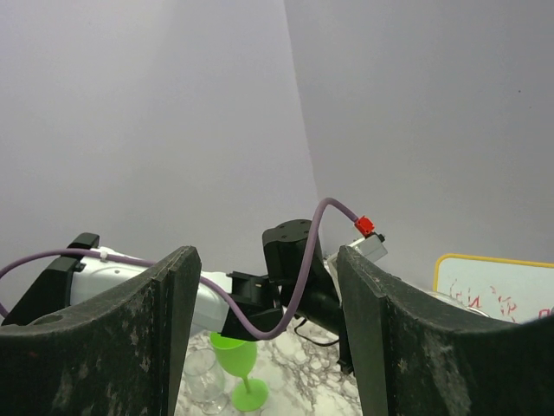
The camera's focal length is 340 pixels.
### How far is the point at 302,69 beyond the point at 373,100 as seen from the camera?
approximately 149 millimeters

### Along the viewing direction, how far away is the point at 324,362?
approximately 726 millimeters

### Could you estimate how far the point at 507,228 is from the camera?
approximately 654 millimeters

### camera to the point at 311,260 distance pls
approximately 367 millimeters

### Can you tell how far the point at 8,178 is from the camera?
approximately 625 millimeters

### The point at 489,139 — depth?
approximately 619 millimeters

